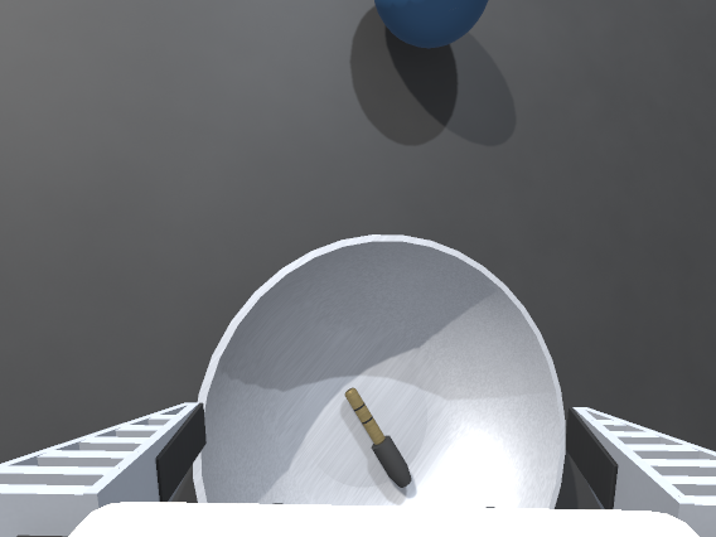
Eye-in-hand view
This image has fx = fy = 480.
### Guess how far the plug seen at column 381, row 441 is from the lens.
approx. 9.2 inches

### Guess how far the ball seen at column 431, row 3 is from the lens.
approx. 9.8 inches

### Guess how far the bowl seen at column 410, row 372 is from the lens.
approx. 10.1 inches

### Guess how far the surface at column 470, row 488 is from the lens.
approx. 9.4 inches

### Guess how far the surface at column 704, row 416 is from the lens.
approx. 12.5 inches

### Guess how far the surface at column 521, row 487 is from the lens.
approx. 9.0 inches

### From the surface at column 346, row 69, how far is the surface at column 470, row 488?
approx. 9.4 inches

